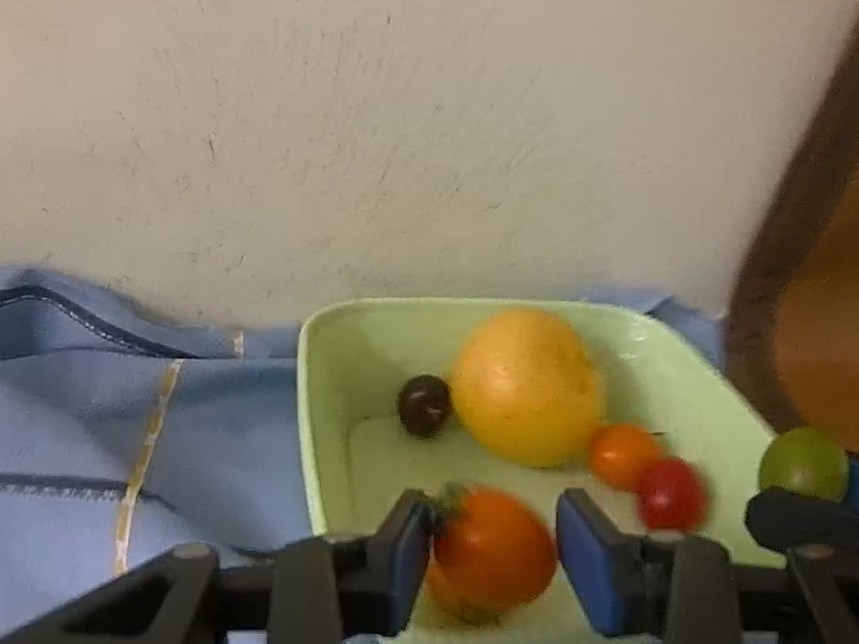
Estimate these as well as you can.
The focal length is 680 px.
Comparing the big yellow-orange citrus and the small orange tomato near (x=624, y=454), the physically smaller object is the small orange tomato.
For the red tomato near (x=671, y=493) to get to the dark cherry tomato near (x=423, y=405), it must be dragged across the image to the left.
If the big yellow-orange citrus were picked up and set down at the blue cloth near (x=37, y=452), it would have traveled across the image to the left.
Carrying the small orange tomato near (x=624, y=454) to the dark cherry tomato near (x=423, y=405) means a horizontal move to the left in the frame.
